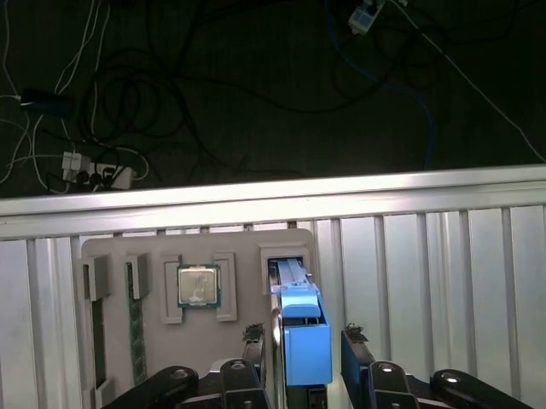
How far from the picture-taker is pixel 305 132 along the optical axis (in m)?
1.109

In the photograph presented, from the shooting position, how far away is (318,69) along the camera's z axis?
3.618 feet

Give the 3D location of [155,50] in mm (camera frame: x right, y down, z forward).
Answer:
(-385, -520, 1101)

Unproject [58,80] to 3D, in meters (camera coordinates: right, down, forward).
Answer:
(-0.718, -0.430, 1.118)

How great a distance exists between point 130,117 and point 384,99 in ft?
2.756

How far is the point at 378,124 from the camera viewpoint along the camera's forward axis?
3.657ft

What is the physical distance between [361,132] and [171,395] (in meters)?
1.113

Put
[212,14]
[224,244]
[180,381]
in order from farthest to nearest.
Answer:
1. [212,14]
2. [224,244]
3. [180,381]

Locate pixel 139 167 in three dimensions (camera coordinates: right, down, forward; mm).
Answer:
(-441, -137, 1113)

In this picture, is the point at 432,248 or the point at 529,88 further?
the point at 529,88

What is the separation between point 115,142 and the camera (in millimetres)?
1112

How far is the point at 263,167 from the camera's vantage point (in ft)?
3.645

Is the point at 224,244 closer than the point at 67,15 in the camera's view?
Yes

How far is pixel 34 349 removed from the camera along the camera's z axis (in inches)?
11.88

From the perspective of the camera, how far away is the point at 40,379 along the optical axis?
0.302 meters

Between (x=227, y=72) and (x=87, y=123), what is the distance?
49.6cm

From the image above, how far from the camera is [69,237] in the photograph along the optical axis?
30.3cm

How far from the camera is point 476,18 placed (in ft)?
3.654

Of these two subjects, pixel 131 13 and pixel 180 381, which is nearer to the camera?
pixel 180 381

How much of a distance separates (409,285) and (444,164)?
3.156ft

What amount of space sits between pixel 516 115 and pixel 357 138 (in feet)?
1.803

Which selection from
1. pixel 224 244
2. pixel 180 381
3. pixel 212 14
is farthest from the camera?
pixel 212 14

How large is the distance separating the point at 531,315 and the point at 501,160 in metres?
1.012
